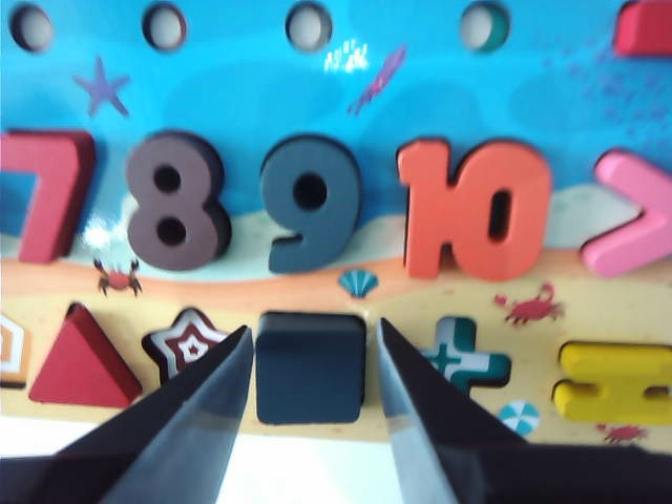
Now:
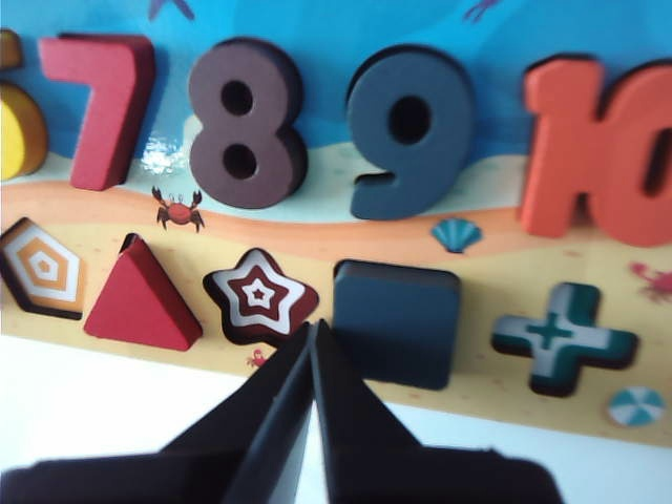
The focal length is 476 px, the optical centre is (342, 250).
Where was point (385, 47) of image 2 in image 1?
[288, 135]
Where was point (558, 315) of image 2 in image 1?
[446, 345]
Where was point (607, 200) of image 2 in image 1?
[466, 246]
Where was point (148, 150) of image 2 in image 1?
[90, 226]
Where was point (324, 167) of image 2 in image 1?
[245, 232]
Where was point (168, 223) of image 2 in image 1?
[108, 289]
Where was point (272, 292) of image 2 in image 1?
[205, 347]
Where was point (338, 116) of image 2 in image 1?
[254, 190]
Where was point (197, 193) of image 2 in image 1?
[135, 262]
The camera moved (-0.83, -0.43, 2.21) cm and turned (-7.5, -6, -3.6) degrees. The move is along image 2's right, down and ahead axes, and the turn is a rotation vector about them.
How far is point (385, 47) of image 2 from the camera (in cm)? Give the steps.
Match in image 1: (288, 135)
Lens distortion: small
Without the rotation = (288, 135) rotated by (7.5, 6, 3.6) degrees = (346, 66)
Disparity in x = 346 - 385 = -39 px
Pixels from centre = 346 - 342 = 4 px
Depth = (focal length * move right - pixels from centre * move ahead) / disparity = (476 * (-0.83) - 4 * 2.21) / (-39) = (-395.08 - 8.84) / (-39) = -403.92 / (-39) = 10.4 cm
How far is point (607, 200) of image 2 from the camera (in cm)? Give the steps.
Match in image 1: (466, 246)
Lens distortion: small
Without the rotation = (466, 246) rotated by (7.5, 6, 3.6) degrees = (524, 192)
Disparity in x = 524 - 607 = -83 px
Pixels from centre = 524 - 342 = 182 px
Depth = (focal length * move right - pixels from centre * move ahead) / disparity = (476 * (-0.83) - 182 * 2.21) / (-83) = (-395.08 - 402.22) / (-83) = -797.3 / (-83) = 9.6 cm
